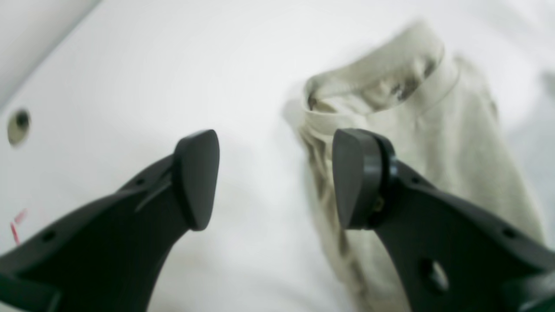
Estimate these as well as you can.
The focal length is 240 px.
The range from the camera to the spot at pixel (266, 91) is 27.5 cm.
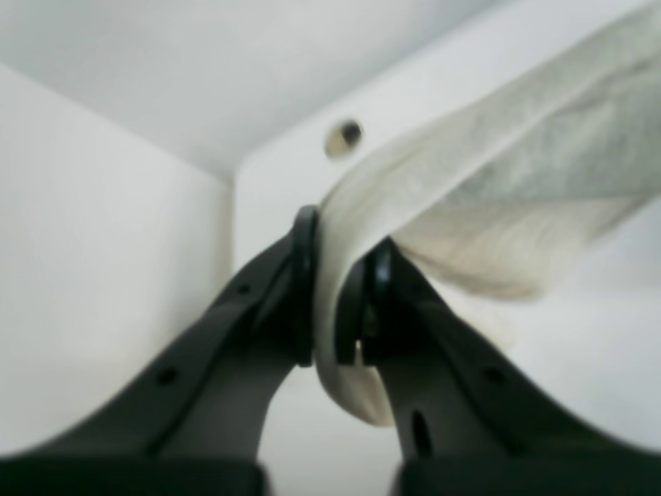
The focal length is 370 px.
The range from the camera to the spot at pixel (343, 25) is 51.2 cm.
